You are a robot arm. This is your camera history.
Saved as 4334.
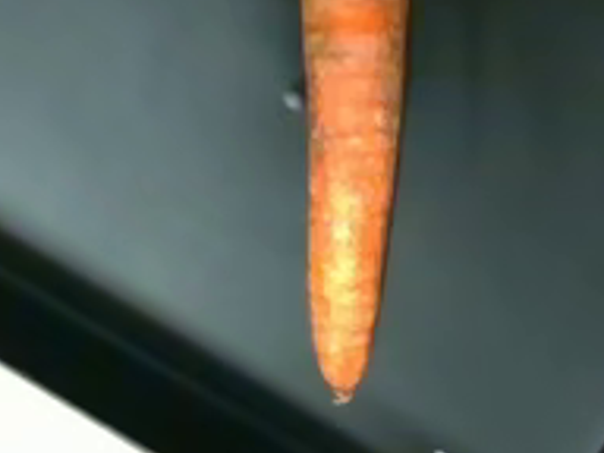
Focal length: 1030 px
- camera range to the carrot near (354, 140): 25.6 cm
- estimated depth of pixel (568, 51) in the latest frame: 28.2 cm
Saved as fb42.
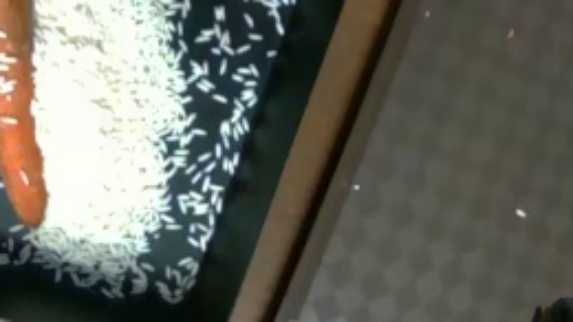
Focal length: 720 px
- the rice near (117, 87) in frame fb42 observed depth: 30.2 cm
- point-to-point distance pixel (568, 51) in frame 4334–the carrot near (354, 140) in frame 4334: 7.0 cm
